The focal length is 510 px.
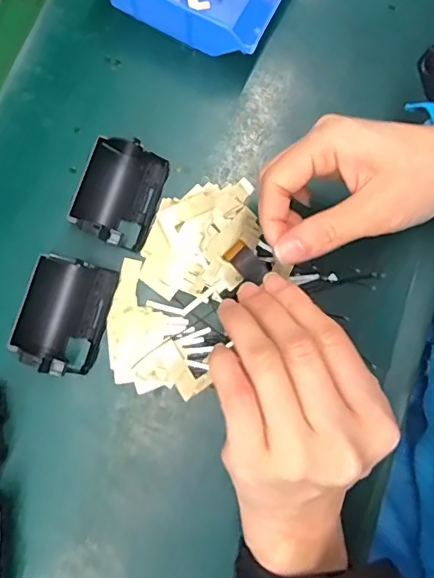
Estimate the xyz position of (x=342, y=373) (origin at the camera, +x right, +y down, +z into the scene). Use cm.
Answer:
(5.5, 3.3, 23.6)

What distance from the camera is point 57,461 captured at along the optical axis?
365 millimetres

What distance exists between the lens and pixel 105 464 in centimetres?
36.8

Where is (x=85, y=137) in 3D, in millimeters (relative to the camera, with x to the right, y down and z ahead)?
(-100, -118, 368)

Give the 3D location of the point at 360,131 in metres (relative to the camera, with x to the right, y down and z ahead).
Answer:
(0.074, -0.083, 0.249)

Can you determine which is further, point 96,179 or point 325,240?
point 96,179

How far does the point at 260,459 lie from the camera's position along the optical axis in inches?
9.04

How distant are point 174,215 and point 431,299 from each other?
0.197 meters

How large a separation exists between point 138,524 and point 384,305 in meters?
0.222

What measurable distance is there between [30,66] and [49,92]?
0.027m

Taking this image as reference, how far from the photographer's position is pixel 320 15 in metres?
0.379

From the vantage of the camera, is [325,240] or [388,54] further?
[388,54]

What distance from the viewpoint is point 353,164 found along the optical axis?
0.842 ft

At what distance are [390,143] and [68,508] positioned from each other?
0.999 ft

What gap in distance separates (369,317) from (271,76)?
0.196m

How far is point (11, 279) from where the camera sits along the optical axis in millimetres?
366

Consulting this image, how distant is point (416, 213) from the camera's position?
258 millimetres

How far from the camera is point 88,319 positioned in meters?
0.362

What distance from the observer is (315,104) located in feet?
1.235

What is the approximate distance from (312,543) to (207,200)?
209 mm

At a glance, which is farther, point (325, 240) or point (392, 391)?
point (392, 391)
